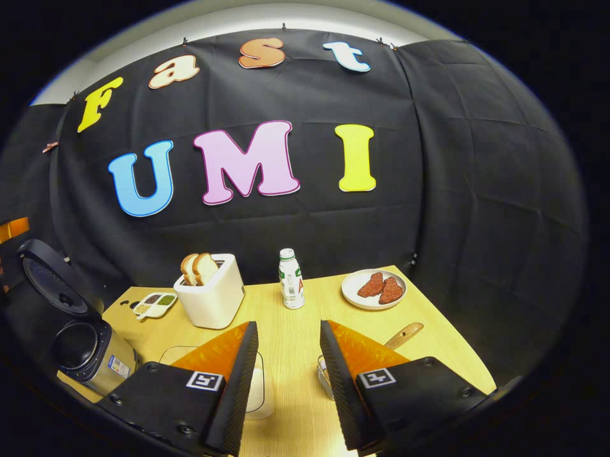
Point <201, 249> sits 73.1 cm from the camera.
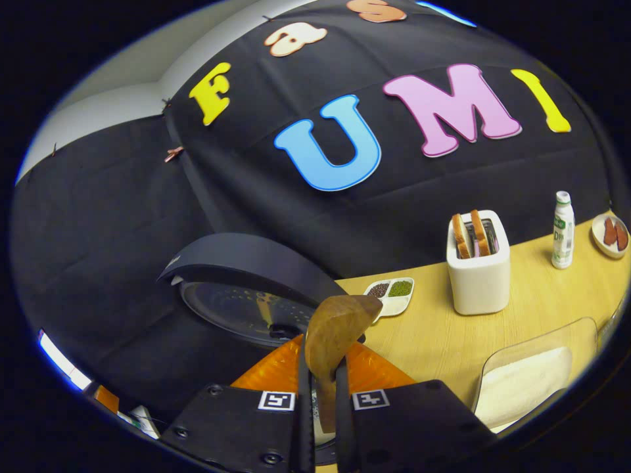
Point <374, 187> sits 61.1 cm from the camera.
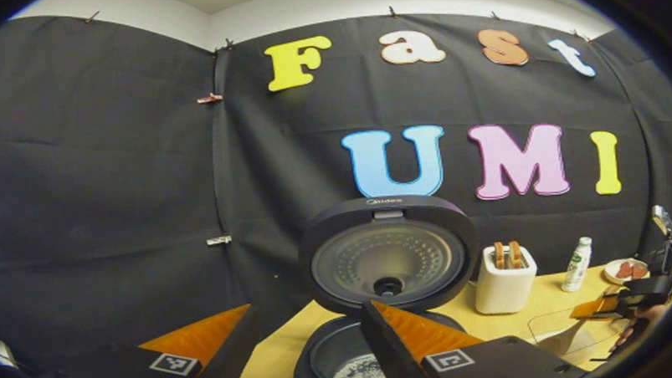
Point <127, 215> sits 65.7 cm from the camera.
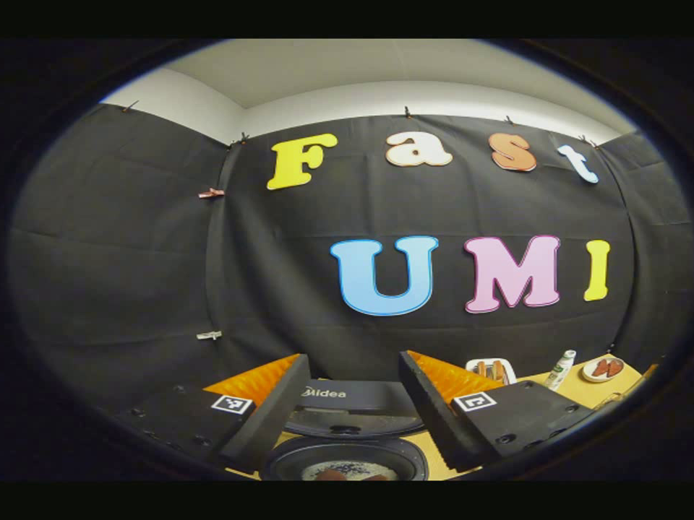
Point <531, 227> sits 59.2 cm from the camera.
